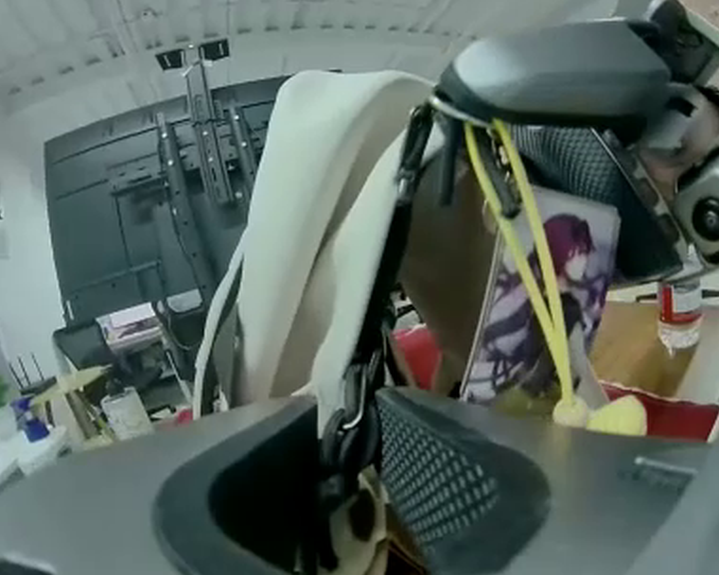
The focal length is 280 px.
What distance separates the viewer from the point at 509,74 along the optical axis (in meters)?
0.070

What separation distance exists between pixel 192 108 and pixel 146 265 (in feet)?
1.849

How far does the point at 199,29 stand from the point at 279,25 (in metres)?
0.751

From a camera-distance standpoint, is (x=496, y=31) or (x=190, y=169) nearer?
(x=190, y=169)

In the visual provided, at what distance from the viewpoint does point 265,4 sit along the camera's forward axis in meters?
1.660

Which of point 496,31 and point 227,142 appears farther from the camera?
point 496,31

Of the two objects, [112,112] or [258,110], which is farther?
[112,112]

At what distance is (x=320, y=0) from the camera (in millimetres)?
1806

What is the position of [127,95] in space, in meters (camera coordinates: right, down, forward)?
(-2.383, -1.911, 2.010)

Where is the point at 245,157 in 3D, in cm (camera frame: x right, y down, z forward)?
(-35.9, -40.2, 79.5)

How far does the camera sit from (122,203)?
0.792m

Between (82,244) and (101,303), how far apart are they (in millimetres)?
230

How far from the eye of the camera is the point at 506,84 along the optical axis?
72 mm

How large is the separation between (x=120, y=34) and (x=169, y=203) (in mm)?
2148

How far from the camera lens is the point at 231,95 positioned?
35.69 inches

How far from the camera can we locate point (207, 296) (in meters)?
0.805

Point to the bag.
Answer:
[305, 224]

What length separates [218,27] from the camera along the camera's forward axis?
1723mm

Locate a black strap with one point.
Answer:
(350, 420)
